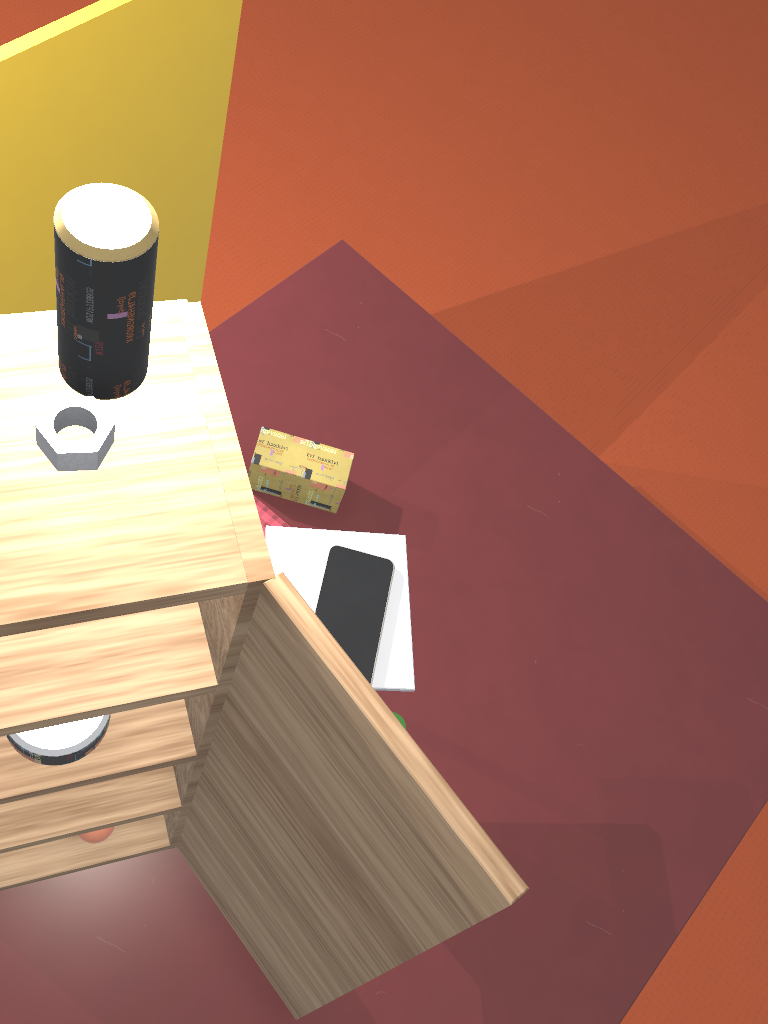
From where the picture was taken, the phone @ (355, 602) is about 1.192 m away.
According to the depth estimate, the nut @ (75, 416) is 0.654 m from the camera.
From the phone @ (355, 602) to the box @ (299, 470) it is 0.299 m.
